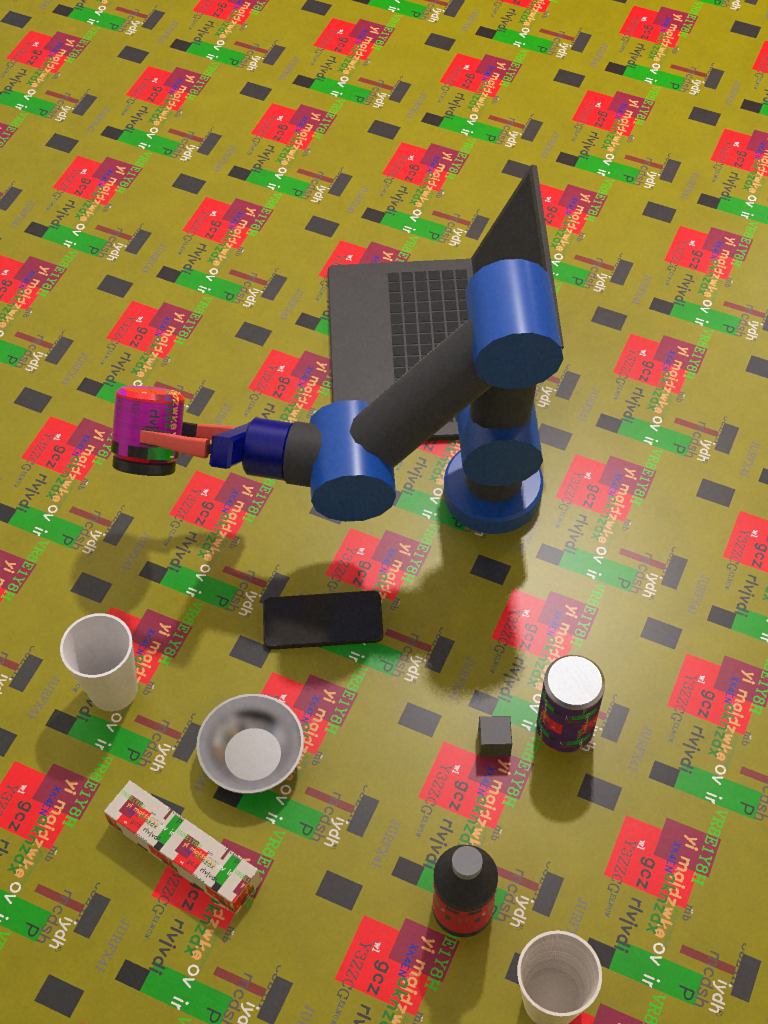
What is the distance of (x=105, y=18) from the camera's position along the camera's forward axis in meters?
2.351

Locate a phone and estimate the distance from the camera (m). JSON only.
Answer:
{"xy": [322, 620], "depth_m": 1.729}

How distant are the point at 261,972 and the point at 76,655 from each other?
409 millimetres

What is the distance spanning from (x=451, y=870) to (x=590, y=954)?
0.520 feet

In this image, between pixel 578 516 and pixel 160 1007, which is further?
pixel 578 516

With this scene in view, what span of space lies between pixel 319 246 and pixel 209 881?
95.0cm

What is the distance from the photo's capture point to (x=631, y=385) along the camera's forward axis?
75.75 inches

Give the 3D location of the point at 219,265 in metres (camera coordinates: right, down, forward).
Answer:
(-0.235, -0.351, 2.053)

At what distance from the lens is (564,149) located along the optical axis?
2.169m

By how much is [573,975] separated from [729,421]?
0.767 meters

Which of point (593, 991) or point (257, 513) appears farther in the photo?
point (257, 513)

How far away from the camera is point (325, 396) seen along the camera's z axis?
192.2 centimetres

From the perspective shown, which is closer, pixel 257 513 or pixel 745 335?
pixel 257 513

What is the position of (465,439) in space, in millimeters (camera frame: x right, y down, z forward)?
(95, -85, 1679)

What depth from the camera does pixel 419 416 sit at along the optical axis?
1571 millimetres

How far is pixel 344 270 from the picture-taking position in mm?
2028

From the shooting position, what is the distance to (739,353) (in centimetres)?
195.1

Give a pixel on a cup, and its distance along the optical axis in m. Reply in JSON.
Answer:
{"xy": [101, 654], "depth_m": 1.675}

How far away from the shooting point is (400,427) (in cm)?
157.7
